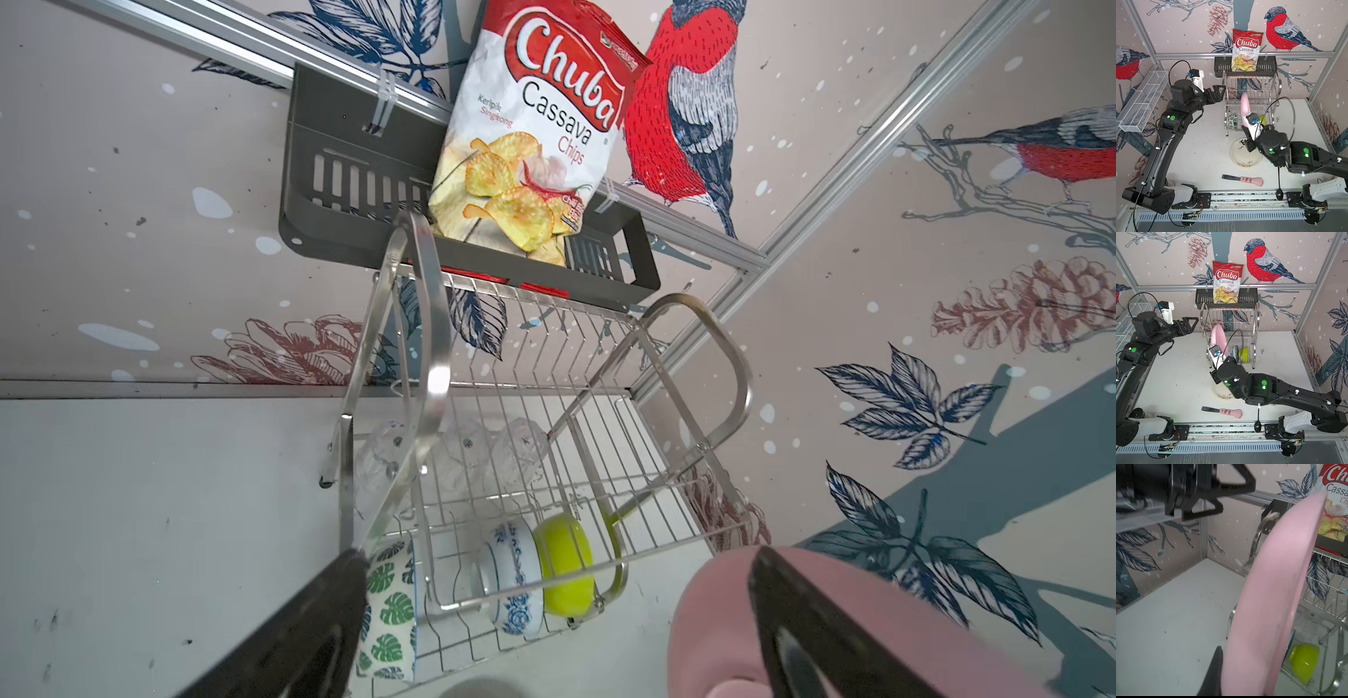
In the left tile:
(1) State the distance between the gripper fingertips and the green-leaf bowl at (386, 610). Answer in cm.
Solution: Approximately 32.4 centimeters.
